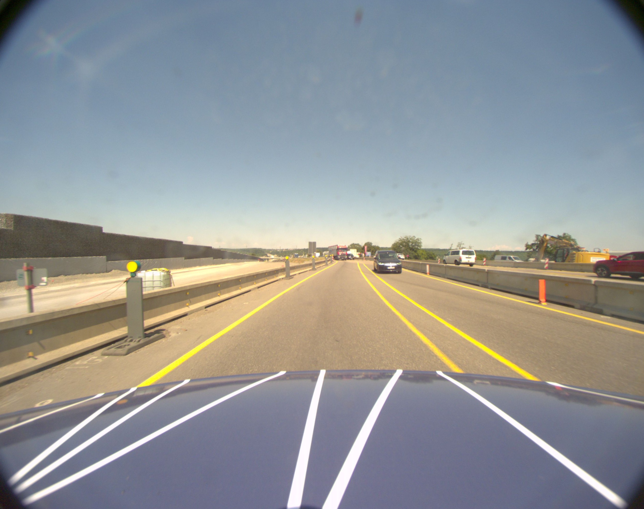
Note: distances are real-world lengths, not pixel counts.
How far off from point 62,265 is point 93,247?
12.9 feet

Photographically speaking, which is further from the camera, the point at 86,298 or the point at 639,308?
the point at 86,298

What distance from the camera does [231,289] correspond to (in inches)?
330

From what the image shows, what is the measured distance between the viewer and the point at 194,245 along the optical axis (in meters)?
48.4

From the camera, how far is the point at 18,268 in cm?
1527

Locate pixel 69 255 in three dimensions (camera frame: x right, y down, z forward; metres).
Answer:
(-21.68, -0.10, 19.30)

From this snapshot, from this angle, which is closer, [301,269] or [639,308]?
[639,308]

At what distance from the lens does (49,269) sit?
56.8ft

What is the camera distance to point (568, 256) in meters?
25.0

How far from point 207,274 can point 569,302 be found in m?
26.9

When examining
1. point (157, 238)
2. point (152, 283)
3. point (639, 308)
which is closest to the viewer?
point (639, 308)

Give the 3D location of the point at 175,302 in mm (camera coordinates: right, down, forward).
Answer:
(-3707, 1129, 5664)

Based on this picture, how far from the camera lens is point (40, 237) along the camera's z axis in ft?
55.6

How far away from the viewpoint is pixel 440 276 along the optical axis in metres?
13.9

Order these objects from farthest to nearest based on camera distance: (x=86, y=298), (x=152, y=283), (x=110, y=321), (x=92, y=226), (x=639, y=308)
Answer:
1. (x=92, y=226)
2. (x=86, y=298)
3. (x=152, y=283)
4. (x=639, y=308)
5. (x=110, y=321)

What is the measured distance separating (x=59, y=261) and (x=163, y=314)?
852 inches

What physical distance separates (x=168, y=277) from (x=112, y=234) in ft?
73.3

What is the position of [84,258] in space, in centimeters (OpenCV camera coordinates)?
(-2169, 14, 2056)

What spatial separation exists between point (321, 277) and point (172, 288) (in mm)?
9249

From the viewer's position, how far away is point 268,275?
12.4 m

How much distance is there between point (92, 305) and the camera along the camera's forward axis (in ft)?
29.4

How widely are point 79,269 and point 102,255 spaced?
342 cm

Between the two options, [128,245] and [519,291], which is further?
[128,245]
